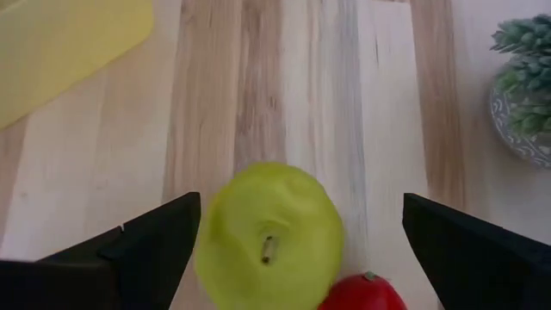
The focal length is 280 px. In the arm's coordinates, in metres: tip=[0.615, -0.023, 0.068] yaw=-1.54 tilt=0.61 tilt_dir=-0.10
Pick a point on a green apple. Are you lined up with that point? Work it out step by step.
Green apple: at (269, 233)
Going straight down, the gripper lands at: (298, 205)
Offset right in the picture ≈ -0.012 m
Offset up in the picture ≈ -0.012 m
Picture right, in the arm's axes = (cos(yaw), sin(yaw)) = (cos(-1.54), sin(-1.54)) = (0.031, -1.000)
Picture up, in the arm's axes = (-sin(yaw), cos(yaw)) = (1.000, 0.031)
Move = offset right * picture right + offset up * picture up = -0.012 * (0.031, -1.000) + (-0.012) * (1.000, 0.031) = (-0.012, 0.012) m
Target = tip + move = (0.615, -0.023) + (-0.012, 0.012) = (0.603, -0.011) m
Length of the move = sqrt((-0.012)^2 + 0.012^2) = 0.017 m
Lined up (within 0.02 m)? 0.017 < 0.02, so yes
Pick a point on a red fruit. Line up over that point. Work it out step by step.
Red fruit: at (366, 294)
Going straight down, the gripper lands at: (298, 205)
Offset right in the picture ≈ 0.039 m
Offset up in the picture ≈ -0.042 m
Picture right, in the arm's axes = (cos(yaw), sin(yaw)) = (cos(-1.54), sin(-1.54)) = (0.031, -1.000)
Picture up, in the arm's axes = (-sin(yaw), cos(yaw)) = (1.000, 0.031)
Move = offset right * picture right + offset up * picture up = 0.039 * (0.031, -1.000) + (-0.042) * (1.000, 0.031) = (-0.041, -0.040) m
Target = tip + move = (0.615, -0.023) + (-0.041, -0.040) = (0.574, -0.063) m
Length of the move = sqrt((-0.041)^2 + (-0.040)^2) = 0.057 m
Lined up to begin with (within 0.02 m)? 0.057 >= 0.02, so no
